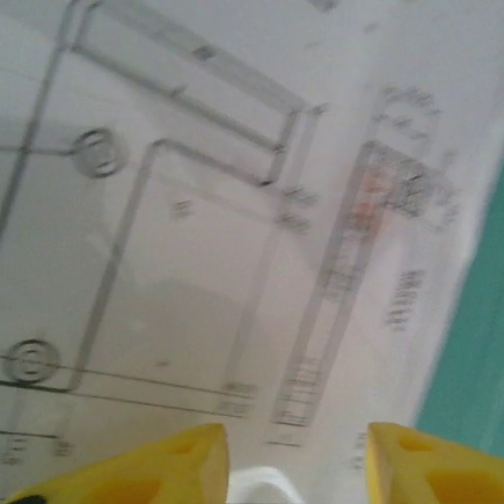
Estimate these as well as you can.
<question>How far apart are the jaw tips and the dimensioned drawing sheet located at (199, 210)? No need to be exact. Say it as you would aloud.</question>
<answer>fifty-three millimetres</answer>
